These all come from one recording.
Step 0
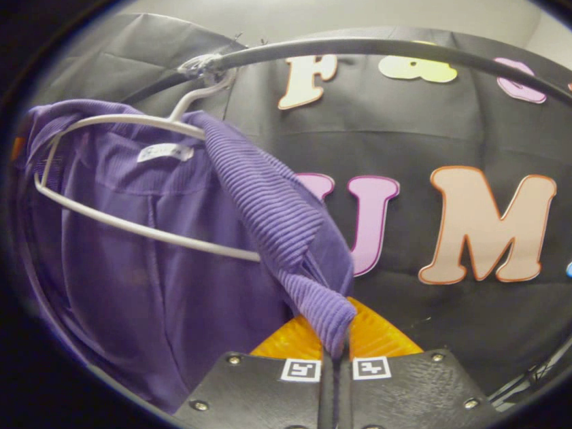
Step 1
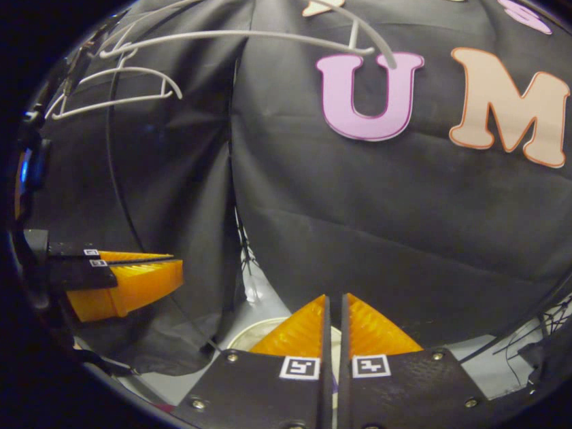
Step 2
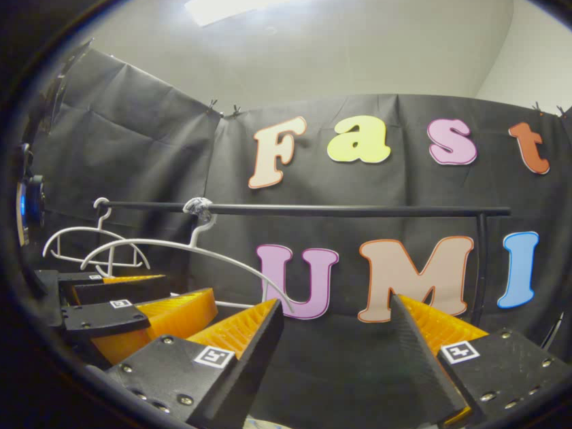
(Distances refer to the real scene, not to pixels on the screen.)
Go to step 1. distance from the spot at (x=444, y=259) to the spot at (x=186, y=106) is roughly 93.2 cm
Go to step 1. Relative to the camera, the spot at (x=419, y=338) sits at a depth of 61.7 cm.
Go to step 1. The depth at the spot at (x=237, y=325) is 108.2 cm.
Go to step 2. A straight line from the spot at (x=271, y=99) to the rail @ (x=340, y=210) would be 132.3 cm long.
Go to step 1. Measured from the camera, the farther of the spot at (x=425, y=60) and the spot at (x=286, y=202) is the spot at (x=286, y=202).
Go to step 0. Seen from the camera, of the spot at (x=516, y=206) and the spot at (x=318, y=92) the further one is the spot at (x=318, y=92).
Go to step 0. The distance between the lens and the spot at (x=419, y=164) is 39.4 cm.
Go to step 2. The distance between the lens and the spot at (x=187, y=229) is 88.6 cm.
